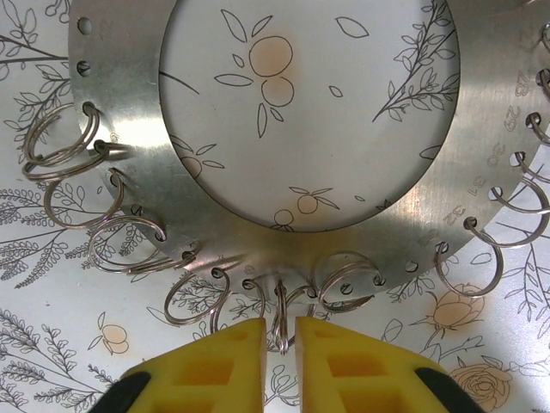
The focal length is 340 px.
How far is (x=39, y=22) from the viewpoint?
0.097 meters

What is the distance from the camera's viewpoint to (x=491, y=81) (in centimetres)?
9.7

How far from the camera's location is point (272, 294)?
120mm

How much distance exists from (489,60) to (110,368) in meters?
0.171

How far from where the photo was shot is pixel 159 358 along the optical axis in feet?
0.230

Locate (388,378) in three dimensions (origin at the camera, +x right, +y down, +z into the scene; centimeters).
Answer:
(2.0, 3.1, 6.1)

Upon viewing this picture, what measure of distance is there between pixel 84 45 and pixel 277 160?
6.6cm

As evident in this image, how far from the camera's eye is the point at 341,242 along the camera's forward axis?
4.44 inches

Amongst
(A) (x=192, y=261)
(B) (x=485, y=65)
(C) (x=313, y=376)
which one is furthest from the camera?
(A) (x=192, y=261)

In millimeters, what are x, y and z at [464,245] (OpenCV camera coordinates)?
(63, 13, 113)

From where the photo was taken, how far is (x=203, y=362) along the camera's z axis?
2.79 inches

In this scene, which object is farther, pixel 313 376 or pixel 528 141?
pixel 528 141

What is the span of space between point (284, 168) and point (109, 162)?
0.057m

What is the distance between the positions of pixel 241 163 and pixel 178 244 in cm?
3.6

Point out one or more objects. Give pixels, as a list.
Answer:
- keyring (281, 311)
- wide flat metal plate ring (129, 112)

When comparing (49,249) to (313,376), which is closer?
(313,376)

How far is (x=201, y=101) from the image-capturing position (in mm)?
102

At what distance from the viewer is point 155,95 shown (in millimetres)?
102
